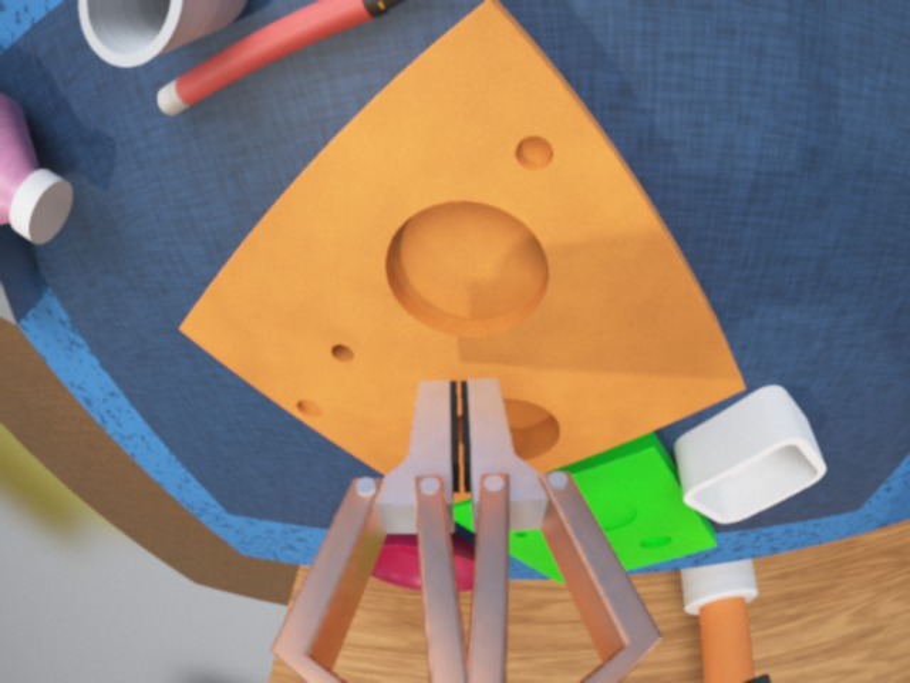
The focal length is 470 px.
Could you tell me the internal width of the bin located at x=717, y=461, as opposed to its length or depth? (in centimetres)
5.8
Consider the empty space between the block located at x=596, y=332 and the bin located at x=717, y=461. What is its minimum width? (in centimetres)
6.4
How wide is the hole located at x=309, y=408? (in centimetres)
1.2
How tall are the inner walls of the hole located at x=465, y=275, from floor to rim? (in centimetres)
0.8
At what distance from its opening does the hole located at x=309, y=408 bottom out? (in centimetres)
0.3
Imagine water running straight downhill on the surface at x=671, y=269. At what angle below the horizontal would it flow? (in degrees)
0
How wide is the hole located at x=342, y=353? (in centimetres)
0.9
